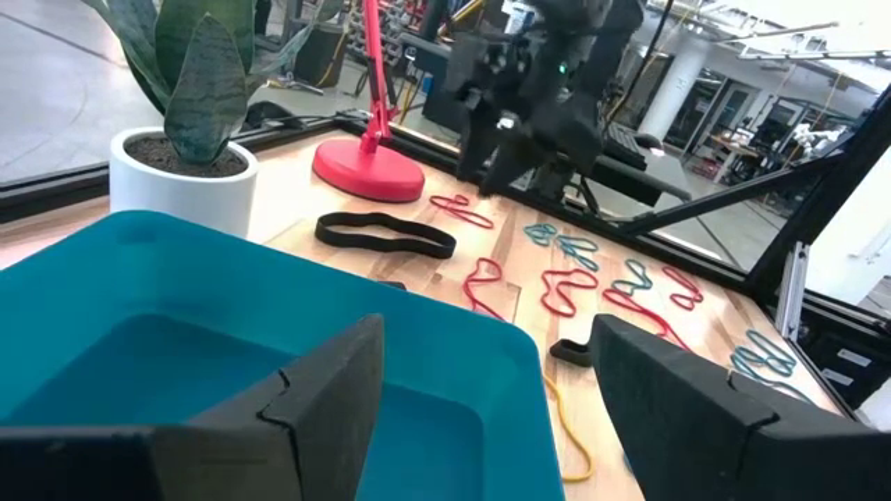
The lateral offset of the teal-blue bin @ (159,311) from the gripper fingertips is 19.1 centimetres left.
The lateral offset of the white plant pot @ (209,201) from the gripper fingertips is 16.0 centimetres left.
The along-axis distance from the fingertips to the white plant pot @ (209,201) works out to 17.8 centimetres.
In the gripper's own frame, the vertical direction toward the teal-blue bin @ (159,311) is down.
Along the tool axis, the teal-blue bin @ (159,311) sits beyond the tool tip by 15.3 centimetres.
